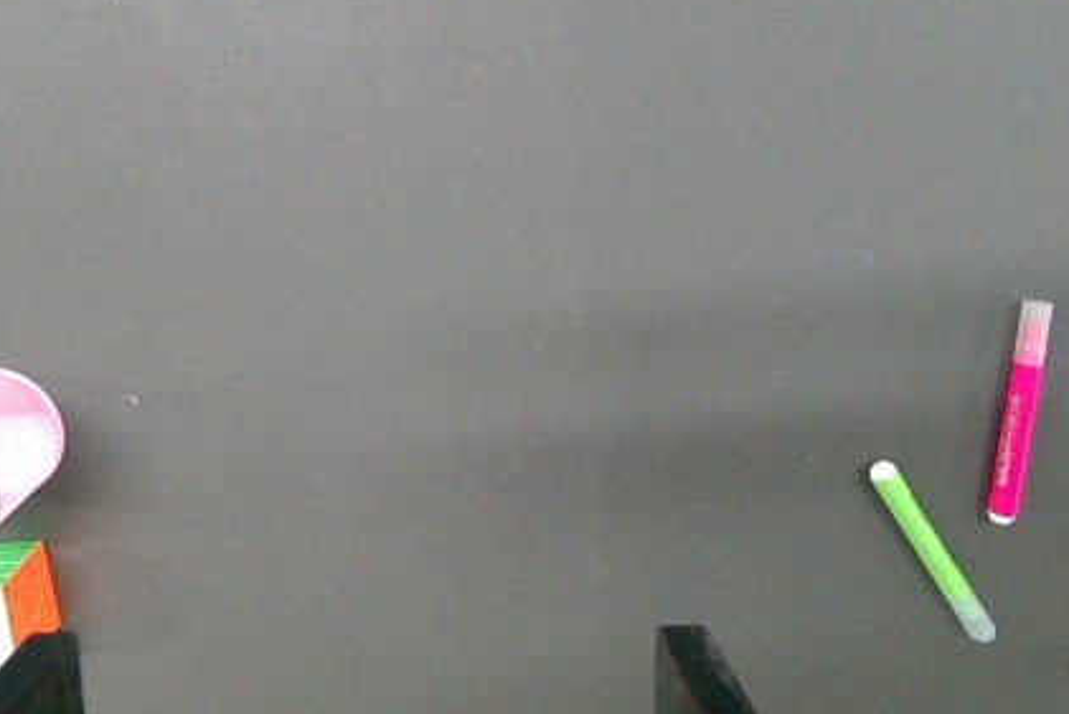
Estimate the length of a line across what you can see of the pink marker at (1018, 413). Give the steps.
Physical span ≈ 13.1 cm
Edge pixels: (1000, 522), (1039, 300)
Apparent span = √((1039 - 1000)² + (522 - 300)²) = 225 px
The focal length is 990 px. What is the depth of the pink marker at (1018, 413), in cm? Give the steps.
Depth = focal length × physical span / apparent span = 990 × 13.1 / 225 = 57.6 cm
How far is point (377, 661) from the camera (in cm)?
61.6
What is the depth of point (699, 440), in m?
0.572
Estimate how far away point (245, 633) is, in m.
0.615
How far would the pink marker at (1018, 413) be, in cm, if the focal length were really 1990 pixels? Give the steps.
Depth = focal length × physical span / apparent span = 1990 × 13.1 / 225 = 115.9 cm
